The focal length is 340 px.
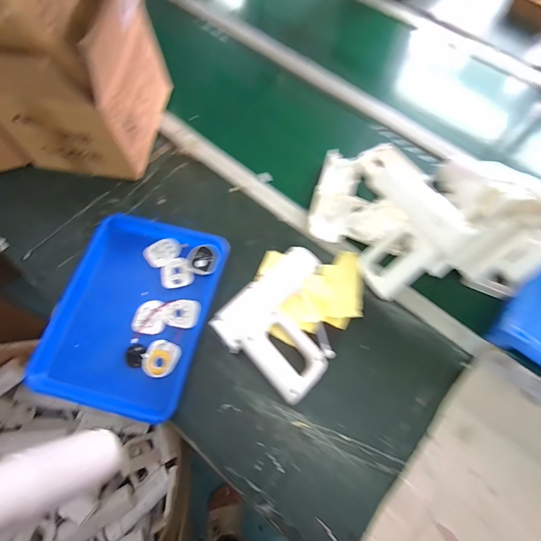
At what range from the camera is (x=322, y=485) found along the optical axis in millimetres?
514

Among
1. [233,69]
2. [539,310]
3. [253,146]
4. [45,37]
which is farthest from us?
[253,146]

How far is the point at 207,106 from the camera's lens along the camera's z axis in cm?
101.7

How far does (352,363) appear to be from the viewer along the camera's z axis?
0.592 meters

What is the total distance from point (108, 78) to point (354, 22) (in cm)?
86.9

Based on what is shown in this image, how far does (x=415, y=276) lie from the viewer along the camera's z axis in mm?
586

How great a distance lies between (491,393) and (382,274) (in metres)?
0.260

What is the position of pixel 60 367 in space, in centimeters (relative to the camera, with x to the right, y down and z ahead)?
(-35.7, 16.4, 57.0)

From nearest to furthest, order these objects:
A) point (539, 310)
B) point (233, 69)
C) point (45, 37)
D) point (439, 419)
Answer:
point (45, 37), point (439, 419), point (539, 310), point (233, 69)

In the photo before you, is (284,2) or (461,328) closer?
(461,328)

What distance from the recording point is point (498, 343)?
1.923 feet

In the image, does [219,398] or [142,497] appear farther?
[142,497]

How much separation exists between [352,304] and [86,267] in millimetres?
495

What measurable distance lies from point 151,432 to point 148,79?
1038 mm

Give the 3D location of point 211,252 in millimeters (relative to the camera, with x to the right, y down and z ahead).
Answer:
(-113, -34, 647)

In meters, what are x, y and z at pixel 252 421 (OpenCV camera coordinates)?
(-0.029, 0.246, 0.545)

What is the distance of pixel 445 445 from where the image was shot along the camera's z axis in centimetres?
52.9

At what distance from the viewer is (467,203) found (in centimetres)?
57.8

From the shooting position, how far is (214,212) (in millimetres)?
693

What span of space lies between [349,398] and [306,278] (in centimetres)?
21.8

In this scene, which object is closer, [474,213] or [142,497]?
[474,213]

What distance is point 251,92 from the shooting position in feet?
3.493

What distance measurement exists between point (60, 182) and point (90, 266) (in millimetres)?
248
